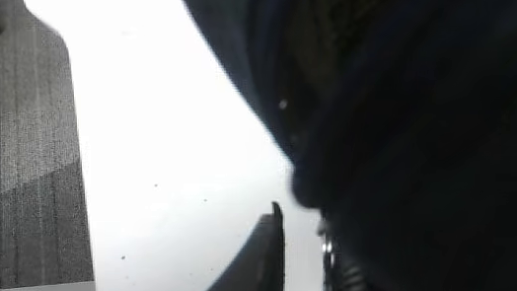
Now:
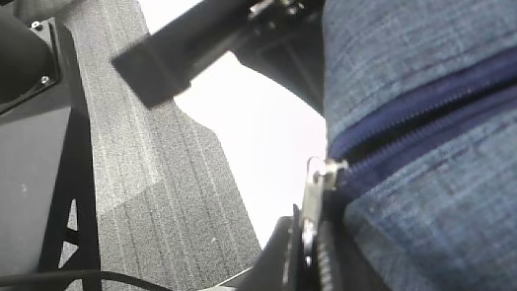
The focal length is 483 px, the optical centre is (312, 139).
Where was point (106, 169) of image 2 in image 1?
[38, 132]
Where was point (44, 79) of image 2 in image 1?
out of view
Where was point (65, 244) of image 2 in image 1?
out of view
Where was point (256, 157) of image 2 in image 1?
[116, 78]
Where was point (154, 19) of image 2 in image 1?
out of view
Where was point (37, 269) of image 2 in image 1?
out of view
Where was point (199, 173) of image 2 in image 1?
hidden
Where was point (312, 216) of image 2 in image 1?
moved
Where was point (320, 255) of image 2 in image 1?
on the gripper
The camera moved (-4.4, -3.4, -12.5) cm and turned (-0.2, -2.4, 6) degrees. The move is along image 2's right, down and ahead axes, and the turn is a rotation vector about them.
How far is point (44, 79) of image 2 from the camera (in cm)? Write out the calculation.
Match in image 1: out of view, so can't triangulate
Depth by eye ≈ 41.2 cm
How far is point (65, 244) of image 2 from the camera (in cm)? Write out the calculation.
Match in image 1: out of view, so can't triangulate
Depth by eye ≈ 43.3 cm
